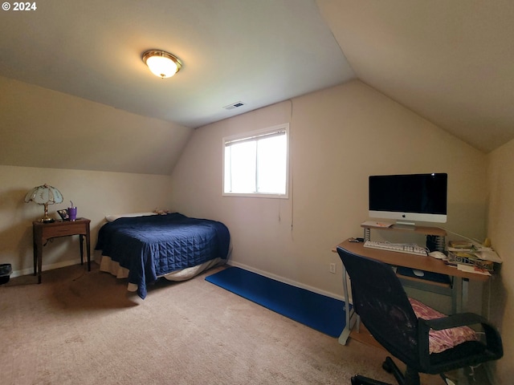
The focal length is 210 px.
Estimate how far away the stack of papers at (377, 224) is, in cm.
188.3
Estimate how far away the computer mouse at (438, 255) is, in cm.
156.1
